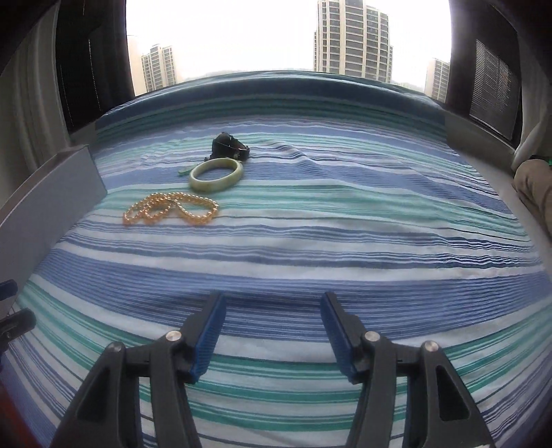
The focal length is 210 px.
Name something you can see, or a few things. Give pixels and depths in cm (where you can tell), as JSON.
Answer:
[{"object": "bed", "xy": [345, 241], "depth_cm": 18.7}, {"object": "window", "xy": [241, 34]}]

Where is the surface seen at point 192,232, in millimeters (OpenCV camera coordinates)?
(-79, -5, 202)

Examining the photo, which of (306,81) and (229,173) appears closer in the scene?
(229,173)

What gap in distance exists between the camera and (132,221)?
22.1 centimetres

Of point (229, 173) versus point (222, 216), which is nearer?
point (222, 216)

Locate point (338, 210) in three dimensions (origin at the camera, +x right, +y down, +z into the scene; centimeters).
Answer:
(7.1, -2.9, 21.9)

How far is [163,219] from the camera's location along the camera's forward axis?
0.22 m

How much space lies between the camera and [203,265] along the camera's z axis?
0.565 feet

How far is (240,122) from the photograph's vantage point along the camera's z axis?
18.61 inches

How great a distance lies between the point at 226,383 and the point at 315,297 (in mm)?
87

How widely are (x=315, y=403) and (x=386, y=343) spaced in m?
0.07

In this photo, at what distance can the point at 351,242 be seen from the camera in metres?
0.19

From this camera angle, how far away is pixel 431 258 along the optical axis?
0.17 m

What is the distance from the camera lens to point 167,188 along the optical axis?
0.27 m

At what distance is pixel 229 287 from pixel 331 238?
10.0 cm

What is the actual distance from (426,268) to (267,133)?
14.64 inches

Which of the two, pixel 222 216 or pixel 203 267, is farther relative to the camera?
pixel 222 216

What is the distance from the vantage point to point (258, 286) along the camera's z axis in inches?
6.19
